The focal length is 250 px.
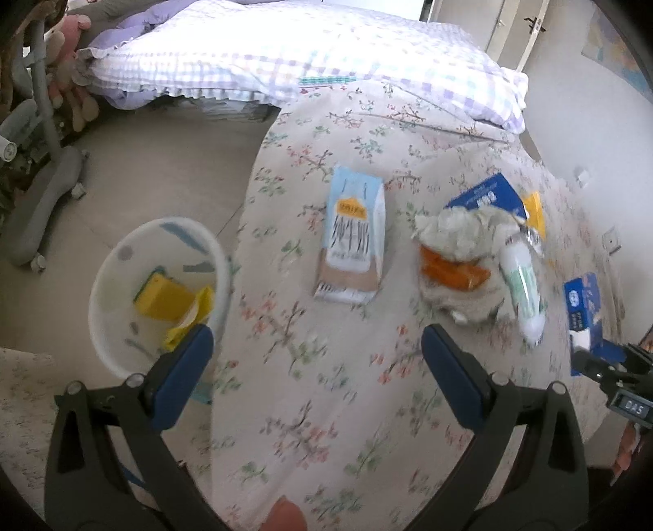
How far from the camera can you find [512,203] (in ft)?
0.717

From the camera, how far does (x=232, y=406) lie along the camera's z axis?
0.166 m

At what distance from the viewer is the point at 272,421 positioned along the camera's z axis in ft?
0.525

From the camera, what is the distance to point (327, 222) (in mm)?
203

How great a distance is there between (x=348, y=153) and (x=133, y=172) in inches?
31.88

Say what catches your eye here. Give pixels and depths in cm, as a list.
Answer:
- orange wrapper [453,269]: 20.7 cm
- checked quilt [285,56]: 40.0 cm
- white bottle [524,290]: 18.6 cm
- white trash bin [122,322]: 24.1 cm
- light blue milk carton [355,241]: 19.6 cm

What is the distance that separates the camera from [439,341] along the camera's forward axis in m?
0.089

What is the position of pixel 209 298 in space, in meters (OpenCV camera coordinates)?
(-0.157, 0.061, 0.343)

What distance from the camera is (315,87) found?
403 mm

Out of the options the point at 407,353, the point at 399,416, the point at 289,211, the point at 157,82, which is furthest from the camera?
the point at 157,82

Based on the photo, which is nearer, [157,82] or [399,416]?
[399,416]

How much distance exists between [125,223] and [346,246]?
72.3cm

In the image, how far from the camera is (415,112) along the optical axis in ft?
1.055

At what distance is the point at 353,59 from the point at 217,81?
336 millimetres

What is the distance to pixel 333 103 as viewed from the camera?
342 mm

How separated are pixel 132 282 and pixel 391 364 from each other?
0.317 meters

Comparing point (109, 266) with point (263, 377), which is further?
point (109, 266)

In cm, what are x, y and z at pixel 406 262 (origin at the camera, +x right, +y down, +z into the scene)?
(8.7, 0.5, 23.4)
